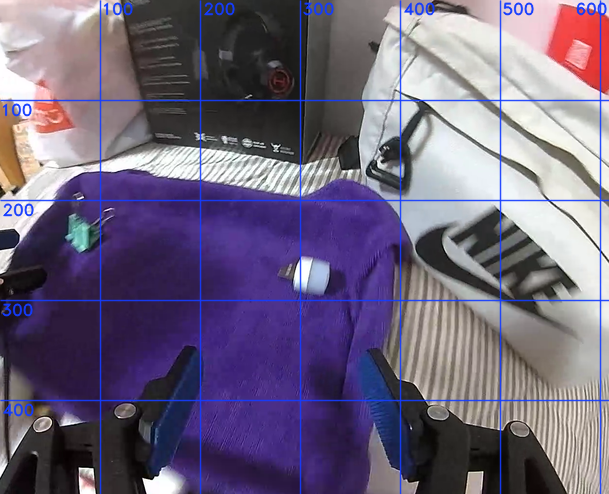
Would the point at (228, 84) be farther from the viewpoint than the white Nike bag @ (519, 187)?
Yes
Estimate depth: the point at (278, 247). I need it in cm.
24.2
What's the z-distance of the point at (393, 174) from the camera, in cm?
20.5
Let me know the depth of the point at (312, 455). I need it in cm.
14.4
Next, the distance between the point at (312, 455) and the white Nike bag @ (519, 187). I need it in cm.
20.6
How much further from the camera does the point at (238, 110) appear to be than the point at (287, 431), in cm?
13.9
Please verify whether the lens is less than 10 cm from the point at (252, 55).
No
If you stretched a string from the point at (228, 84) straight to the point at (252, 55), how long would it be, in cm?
4.3
